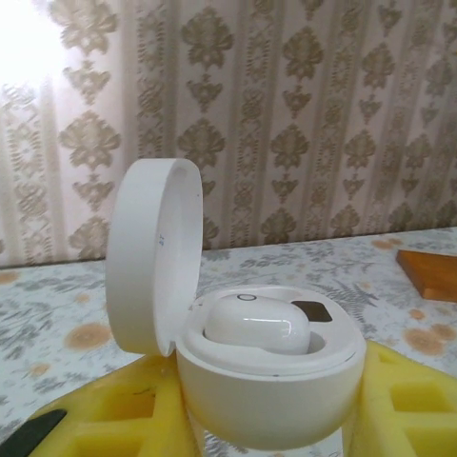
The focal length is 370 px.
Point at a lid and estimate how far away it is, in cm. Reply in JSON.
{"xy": [154, 245], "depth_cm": 5.7}
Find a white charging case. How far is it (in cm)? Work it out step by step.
Pixel: (265, 400)
Opposite edges: (113, 213), (335, 429)
Size in pixels = √((335 - 113)² + (429 - 213)²) = 310 px
Real size ≈ 5.4 cm
Depth = focal length · real size / size in pixels = 370 · 5.4 / 310 = 6.4 cm
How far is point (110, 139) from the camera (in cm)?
46.7
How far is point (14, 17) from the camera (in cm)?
38.2
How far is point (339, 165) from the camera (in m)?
0.637
